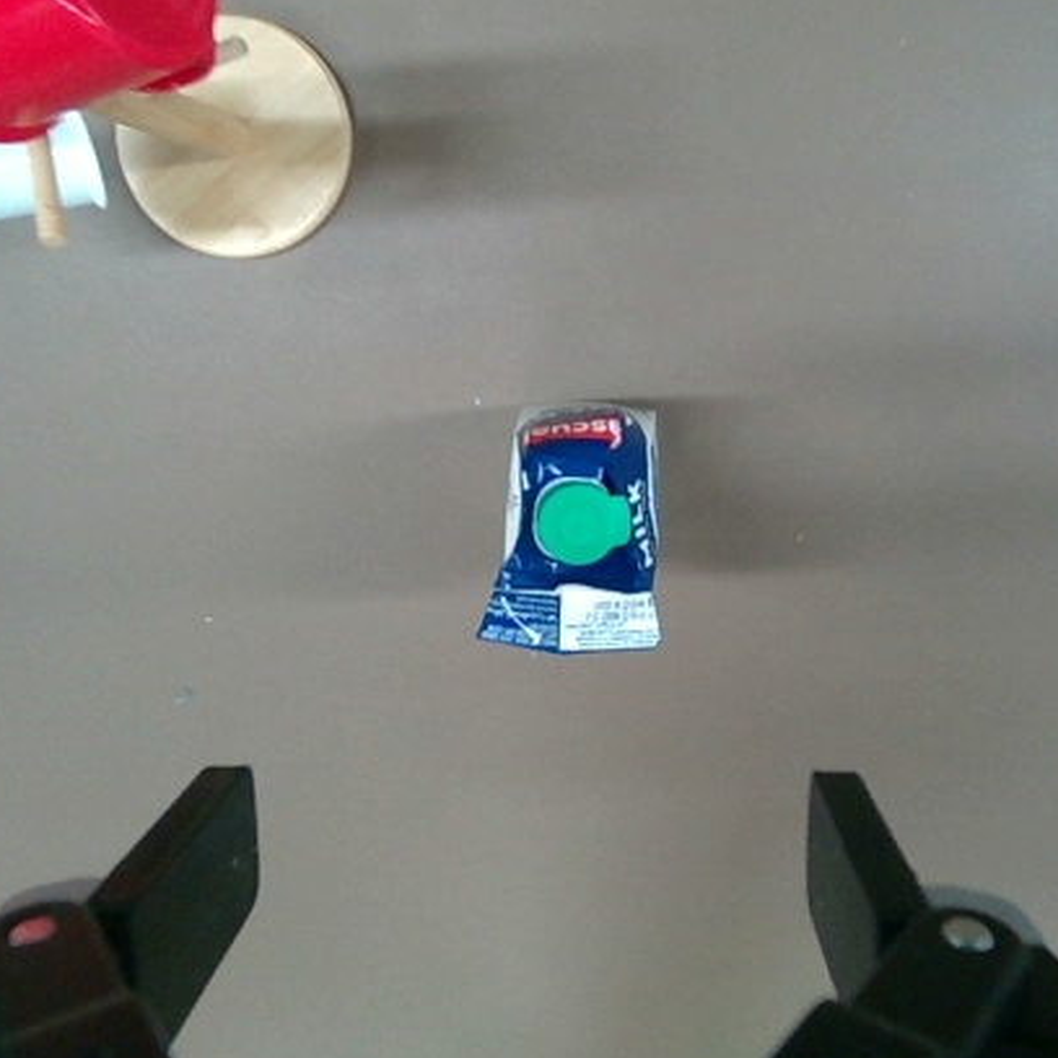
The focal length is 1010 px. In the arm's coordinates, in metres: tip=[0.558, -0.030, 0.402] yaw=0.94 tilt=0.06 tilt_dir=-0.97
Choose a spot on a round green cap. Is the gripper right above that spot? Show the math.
Round green cap: pixel (582, 522)
Going straight down, the gripper lands at: (577, 543)
Gap right in the picture ≈ 0.002 m
Gap up in the picture ≈ 0.008 m
Picture right, in the arm's axes = (cos(yaw), sin(yaw)) = (cos(0.94), sin(0.94)) = (0.590, 0.808)
Picture up, in the arm's axes = (-sin(yaw), cos(yaw)) = (-0.808, 0.590)
Move = gap right · picture right + gap up · picture up = 0.002 · (0.590, 0.808) + 0.008 · (-0.808, 0.590) = (-0.005, 0.006) m
Target = tip + move = (0.558, -0.030) + (-0.005, 0.006) = (0.553, -0.024) m
Distance to move = √((-0.005)² + 0.006²) = 0.008 m
Lined up (within 0.02 m)? 0.008 < 0.02, so yes
